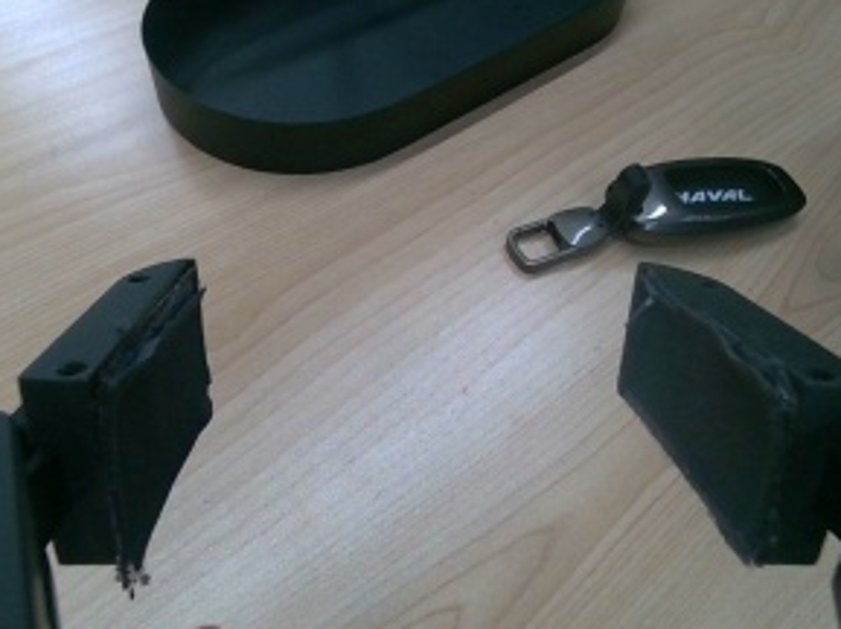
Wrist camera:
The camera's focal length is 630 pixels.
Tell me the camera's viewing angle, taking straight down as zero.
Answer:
~34 deg
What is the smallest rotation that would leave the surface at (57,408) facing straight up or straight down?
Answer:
~52 deg
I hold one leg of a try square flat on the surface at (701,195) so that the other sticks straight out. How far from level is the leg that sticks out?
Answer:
~82 deg
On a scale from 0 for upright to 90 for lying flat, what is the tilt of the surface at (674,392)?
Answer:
~1 deg
